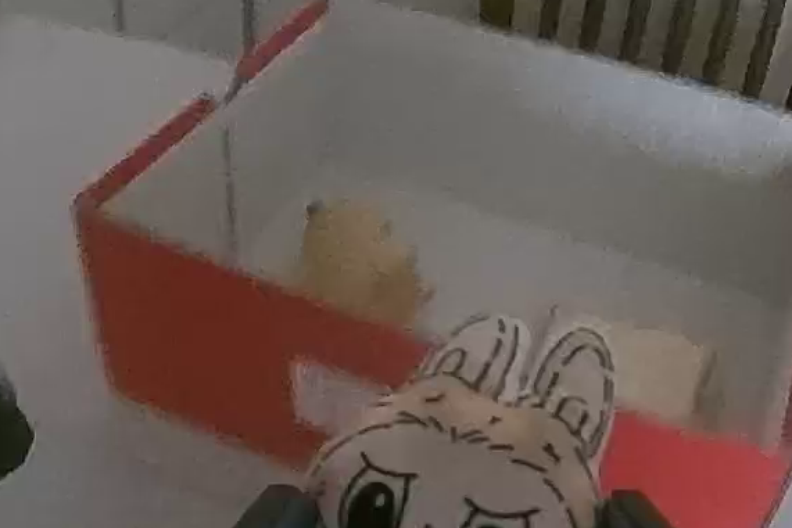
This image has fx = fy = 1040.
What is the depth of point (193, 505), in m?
0.407
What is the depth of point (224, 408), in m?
0.415
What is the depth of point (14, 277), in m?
0.501
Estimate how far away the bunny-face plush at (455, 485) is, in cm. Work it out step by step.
True size ≈ 4.1 cm
Opposite edges: (310, 477), (598, 493)
Size in pixels = √((598 - 310)² + (493 - 477)²) = 288 px
Depth = focal length × true size / size in pixels = 1040 × 4.1 / 288 = 14.8 cm
